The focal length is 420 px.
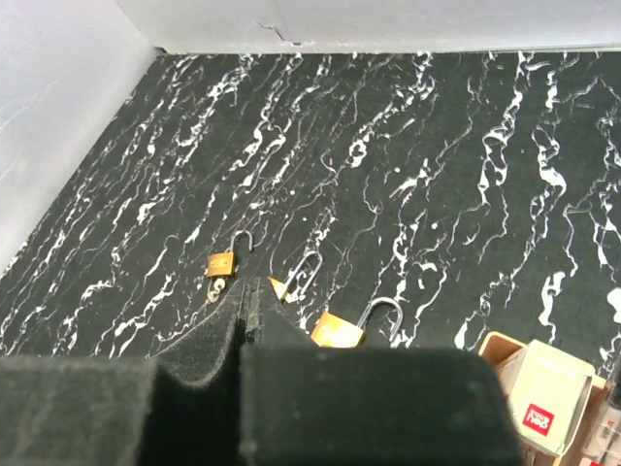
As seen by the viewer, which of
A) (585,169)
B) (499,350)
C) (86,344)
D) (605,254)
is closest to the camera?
(499,350)

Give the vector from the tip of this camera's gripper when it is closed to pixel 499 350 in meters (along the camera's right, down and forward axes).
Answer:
(0.154, 0.064, 0.160)

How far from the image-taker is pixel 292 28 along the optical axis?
693 mm

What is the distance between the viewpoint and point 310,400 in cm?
3.2

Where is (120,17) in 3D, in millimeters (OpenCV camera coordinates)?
(-399, -452, 850)

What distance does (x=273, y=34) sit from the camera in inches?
28.46

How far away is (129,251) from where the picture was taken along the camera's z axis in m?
0.620

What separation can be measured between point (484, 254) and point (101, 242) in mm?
559

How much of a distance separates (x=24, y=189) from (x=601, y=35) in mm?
929

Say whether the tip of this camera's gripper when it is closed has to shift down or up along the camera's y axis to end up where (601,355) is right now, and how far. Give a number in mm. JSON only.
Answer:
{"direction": "down", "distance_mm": 79}

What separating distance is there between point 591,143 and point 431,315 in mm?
238

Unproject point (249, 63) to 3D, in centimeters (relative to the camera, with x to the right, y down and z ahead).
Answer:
(-10.9, -30.0, 74.1)

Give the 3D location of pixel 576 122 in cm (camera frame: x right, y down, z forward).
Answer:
(27.6, -11.5, 46.2)

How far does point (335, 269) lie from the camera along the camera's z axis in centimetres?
48.0

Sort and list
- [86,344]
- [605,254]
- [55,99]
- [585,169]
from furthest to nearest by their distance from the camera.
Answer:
[55,99], [86,344], [585,169], [605,254]

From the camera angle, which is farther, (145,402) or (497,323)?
(497,323)

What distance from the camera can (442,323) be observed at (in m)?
0.410

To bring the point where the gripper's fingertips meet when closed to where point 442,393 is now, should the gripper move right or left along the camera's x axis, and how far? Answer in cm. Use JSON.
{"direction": "right", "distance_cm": 3.1}

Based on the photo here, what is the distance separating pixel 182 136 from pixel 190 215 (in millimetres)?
178

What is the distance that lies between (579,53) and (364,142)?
10.05 inches

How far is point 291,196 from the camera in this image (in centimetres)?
55.5

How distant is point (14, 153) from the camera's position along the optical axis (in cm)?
73.6

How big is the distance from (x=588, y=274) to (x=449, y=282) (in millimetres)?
114

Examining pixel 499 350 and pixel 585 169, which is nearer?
pixel 499 350

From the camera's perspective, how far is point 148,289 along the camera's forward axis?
567 millimetres

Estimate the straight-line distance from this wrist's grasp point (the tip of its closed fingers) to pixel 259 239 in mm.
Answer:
395

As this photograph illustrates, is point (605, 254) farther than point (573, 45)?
No
